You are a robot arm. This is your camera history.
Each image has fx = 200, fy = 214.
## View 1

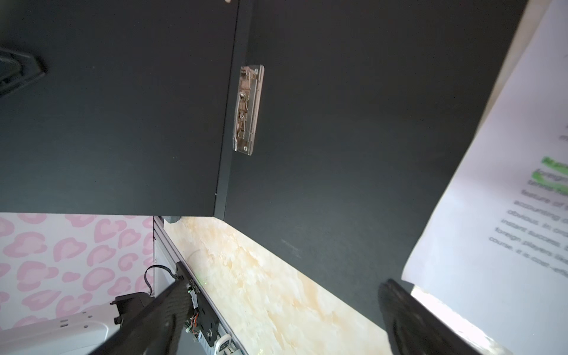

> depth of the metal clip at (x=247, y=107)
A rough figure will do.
~0.28 m
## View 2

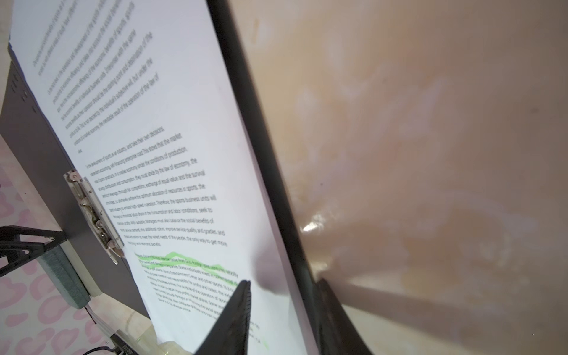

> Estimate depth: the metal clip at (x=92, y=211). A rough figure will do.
~0.20 m
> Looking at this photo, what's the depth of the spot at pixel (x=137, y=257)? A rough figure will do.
~0.19 m
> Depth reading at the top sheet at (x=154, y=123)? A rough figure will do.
~0.10 m
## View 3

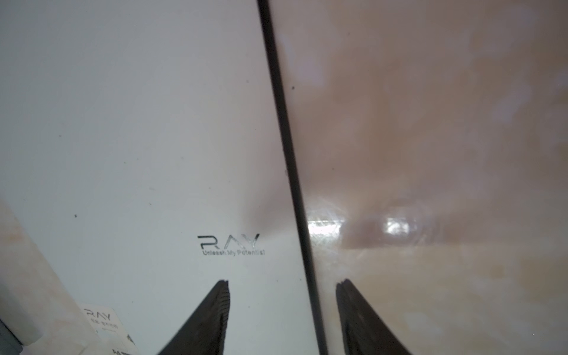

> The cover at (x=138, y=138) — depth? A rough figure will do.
~0.12 m
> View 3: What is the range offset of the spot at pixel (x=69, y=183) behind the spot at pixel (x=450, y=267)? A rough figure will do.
~0.05 m
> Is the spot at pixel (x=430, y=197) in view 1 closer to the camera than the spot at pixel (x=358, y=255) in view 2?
no
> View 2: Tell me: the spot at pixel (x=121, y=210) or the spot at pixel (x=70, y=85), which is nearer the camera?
the spot at pixel (x=70, y=85)
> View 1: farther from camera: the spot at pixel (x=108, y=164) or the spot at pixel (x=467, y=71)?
the spot at pixel (x=108, y=164)
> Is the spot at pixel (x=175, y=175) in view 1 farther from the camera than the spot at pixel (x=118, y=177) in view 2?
yes
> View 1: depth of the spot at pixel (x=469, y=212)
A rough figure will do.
~0.14 m
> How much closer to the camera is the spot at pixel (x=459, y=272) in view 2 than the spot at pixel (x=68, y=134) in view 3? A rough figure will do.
0.07 m
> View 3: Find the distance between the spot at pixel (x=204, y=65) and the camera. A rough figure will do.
~0.09 m
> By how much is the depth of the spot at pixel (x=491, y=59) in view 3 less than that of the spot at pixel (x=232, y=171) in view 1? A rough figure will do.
0.26 m
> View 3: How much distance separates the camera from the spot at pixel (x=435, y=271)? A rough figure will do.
~0.10 m
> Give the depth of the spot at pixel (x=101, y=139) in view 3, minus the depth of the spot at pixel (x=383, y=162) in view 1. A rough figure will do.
-0.05 m
